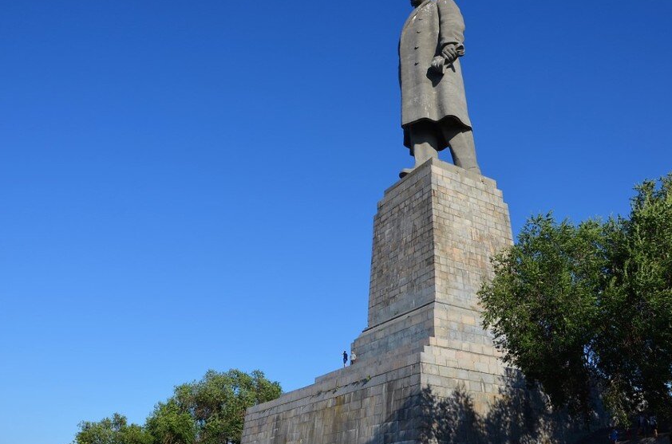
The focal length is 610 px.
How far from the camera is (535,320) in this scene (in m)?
14.2

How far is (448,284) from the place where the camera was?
19.5 metres

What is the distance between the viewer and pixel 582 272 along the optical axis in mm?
14249

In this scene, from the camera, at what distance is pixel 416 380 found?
16.1 meters

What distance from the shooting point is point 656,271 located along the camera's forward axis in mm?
12296

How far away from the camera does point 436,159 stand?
22.2m

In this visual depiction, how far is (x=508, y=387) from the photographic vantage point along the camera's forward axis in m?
17.7

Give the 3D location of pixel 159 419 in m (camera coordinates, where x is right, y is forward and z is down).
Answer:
(-12.13, 41.34, 13.59)

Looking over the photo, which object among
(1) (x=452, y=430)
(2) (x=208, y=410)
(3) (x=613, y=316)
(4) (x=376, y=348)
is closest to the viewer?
(3) (x=613, y=316)

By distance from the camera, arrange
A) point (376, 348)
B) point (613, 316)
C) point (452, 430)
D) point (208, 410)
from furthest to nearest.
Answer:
1. point (208, 410)
2. point (376, 348)
3. point (452, 430)
4. point (613, 316)

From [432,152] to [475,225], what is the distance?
367 cm

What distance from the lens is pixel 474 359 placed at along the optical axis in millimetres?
17425

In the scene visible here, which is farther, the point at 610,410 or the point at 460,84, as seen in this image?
the point at 460,84

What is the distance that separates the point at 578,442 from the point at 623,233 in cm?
708

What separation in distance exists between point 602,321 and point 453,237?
8.18 m

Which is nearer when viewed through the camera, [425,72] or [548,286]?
[548,286]

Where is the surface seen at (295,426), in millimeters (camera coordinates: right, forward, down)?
(-1346, 20232, 6842)

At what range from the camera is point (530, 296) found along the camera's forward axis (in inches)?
565

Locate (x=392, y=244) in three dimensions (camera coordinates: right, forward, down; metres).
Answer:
(2.05, 22.26, 0.82)

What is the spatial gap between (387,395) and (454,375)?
1927 mm

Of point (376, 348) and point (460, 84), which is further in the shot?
point (460, 84)

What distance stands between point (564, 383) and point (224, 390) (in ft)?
123

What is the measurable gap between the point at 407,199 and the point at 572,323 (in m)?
10.2
